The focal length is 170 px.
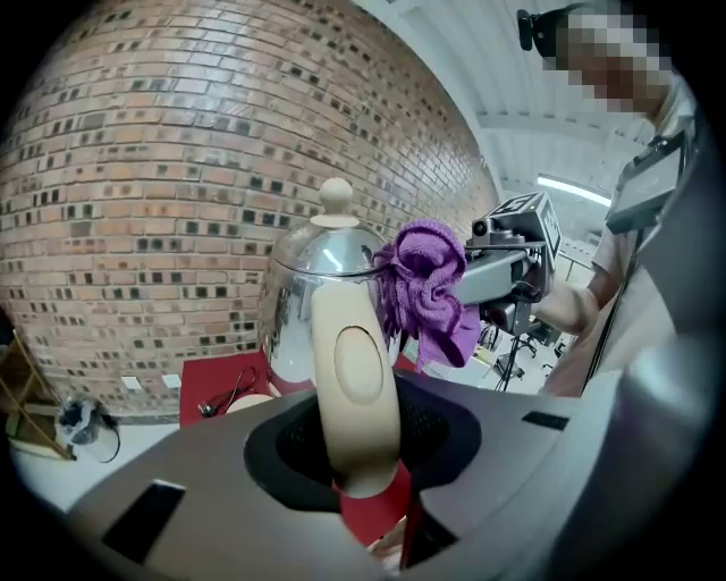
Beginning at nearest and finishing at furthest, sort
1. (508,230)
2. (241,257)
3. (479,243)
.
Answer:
1. (508,230)
2. (479,243)
3. (241,257)

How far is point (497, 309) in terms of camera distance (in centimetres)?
15.0

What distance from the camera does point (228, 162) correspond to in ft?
1.38

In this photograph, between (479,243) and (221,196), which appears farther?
(221,196)

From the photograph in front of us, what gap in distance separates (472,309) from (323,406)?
133 mm

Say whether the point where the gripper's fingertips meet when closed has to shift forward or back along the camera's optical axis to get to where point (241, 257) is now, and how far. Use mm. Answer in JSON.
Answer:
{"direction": "forward", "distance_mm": 473}

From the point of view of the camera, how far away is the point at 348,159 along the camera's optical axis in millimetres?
674

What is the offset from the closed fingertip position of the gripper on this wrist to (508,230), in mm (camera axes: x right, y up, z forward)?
(149, 109, 28)

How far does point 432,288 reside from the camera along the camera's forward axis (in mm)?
118

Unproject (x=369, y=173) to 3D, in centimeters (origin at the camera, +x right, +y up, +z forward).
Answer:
(5.9, 56.2, 76.6)

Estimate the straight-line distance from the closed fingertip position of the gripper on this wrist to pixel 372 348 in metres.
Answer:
0.03

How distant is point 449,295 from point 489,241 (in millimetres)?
103

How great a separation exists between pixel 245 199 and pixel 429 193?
1163 millimetres

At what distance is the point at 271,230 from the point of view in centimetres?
61.7

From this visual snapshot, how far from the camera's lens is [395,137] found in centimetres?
75.4

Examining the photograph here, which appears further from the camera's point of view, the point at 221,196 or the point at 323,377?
the point at 221,196

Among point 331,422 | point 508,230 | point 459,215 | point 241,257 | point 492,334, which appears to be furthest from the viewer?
point 492,334

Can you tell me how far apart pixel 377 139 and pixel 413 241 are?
2.994 ft

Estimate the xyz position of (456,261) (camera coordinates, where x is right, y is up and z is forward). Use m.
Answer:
(0.073, 0.017, 0.115)

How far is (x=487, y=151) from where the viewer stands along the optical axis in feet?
4.93

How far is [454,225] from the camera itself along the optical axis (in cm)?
154.7

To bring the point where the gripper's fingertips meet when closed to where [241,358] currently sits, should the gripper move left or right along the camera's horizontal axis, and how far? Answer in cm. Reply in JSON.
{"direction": "left", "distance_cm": 39.2}

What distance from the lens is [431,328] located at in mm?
121

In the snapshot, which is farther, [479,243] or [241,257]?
[241,257]

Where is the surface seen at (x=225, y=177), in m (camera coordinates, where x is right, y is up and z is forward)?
(-0.451, 0.366, 0.436)

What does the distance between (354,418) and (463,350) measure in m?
0.11
